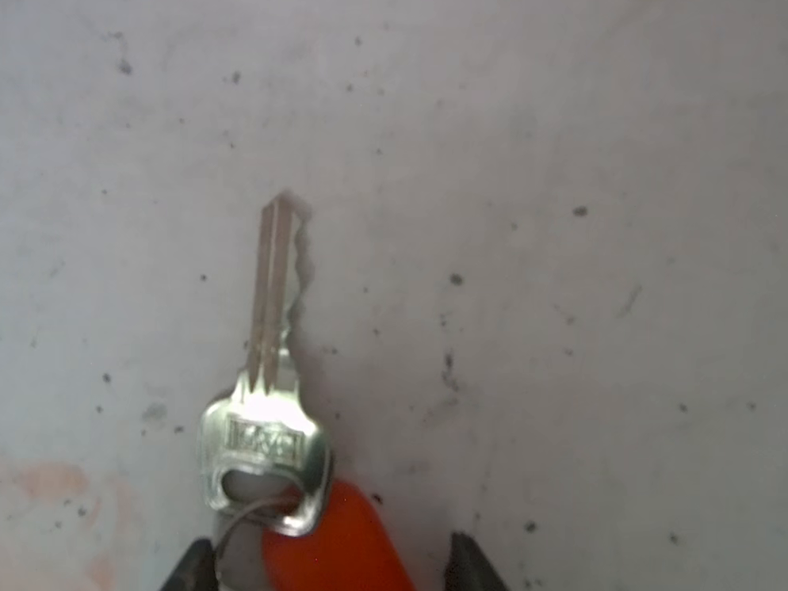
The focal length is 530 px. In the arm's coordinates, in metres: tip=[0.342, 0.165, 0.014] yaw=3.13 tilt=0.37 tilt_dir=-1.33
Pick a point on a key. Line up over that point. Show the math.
Key: at (262, 439)
Going straight down, the gripper lands at: (323, 569)
Error right in the picture ≈ -0.011 m
Error up in the picture ≈ 0.021 m
Picture right, in the arm's axes = (cos(yaw), sin(yaw)) = (cos(3.13), sin(3.13)) = (-1.000, 0.012)
Picture up, in the arm's axes = (-sin(yaw), cos(yaw)) = (-0.012, -1.000)
Move = error right × picture right + error up × picture up = -0.011 × (-1.000, 0.012) + 0.021 × (-0.012, -1.000) = (0.011, -0.021) m
Goal = tip + move = (0.342, 0.165) + (0.011, -0.021) = (0.353, 0.144) m
Length of the move = √(0.011² + (-0.021)²) = 0.024 m
Lined up before the move (within 0.02 m)? 0.024 ≥ 0.02, so no
